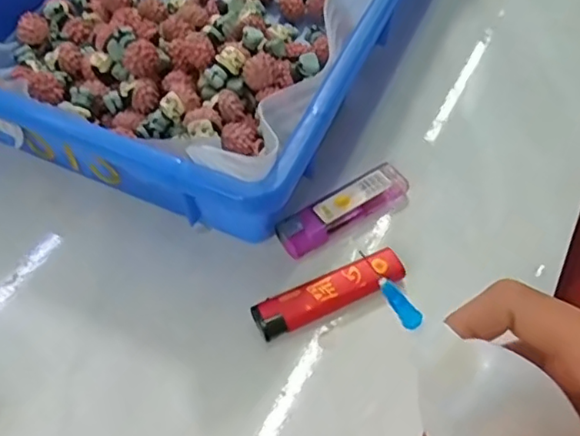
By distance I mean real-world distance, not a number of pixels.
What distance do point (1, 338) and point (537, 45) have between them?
1.249ft

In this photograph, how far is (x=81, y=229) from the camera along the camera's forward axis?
1.049ft

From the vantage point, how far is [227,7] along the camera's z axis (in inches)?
15.64

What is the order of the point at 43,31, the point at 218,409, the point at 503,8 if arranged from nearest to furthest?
the point at 218,409 < the point at 43,31 < the point at 503,8

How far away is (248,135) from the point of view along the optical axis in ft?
1.054

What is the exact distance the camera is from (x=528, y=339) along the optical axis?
0.203 metres

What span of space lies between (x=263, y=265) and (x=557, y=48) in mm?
269

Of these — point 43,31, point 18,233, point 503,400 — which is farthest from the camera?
point 43,31

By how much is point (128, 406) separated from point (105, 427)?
0.013 metres

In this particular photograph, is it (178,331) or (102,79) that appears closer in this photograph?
(178,331)

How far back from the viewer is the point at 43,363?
27.8cm

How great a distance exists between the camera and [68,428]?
10.31 inches

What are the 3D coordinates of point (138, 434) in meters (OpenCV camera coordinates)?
(-0.067, 0.095, 0.261)

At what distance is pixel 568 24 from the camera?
434 millimetres

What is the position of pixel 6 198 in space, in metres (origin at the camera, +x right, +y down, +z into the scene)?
(-0.159, -0.011, 0.333)

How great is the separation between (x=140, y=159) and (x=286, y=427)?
0.455ft

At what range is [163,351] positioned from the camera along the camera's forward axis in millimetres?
283

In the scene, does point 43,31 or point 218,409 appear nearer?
point 218,409

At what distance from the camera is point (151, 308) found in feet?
0.967

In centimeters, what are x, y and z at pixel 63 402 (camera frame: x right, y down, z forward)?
(-10.2, 8.3, 26.9)

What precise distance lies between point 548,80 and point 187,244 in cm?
26.9

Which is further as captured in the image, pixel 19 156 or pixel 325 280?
pixel 19 156

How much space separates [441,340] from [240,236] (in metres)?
0.156
